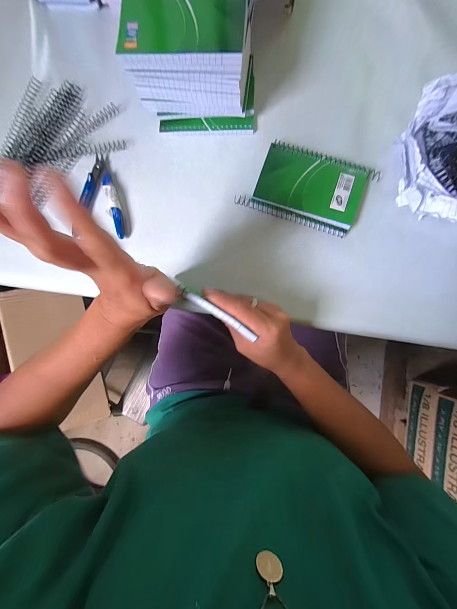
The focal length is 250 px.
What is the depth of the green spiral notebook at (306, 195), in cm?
32.2
